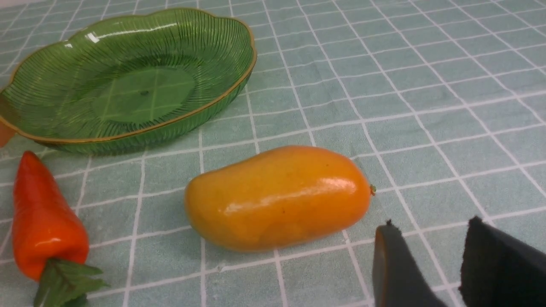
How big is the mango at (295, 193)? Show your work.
Real span ≈ 11.1 cm
Endpoints: (192, 226), (362, 173)
Apparent span = √((362 - 192)² + (226 - 173)²) = 178 px
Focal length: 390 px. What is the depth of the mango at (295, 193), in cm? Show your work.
Distance = focal length × real span / apparent span = 390 × 11.1 / 178 = 24.3 cm
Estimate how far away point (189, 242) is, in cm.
26.4
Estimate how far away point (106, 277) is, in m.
0.251
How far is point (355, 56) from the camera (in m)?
0.431
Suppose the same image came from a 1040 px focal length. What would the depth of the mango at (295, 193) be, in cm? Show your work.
Distance = focal length × real span / apparent span = 1040 × 11.1 / 178 = 64.9 cm
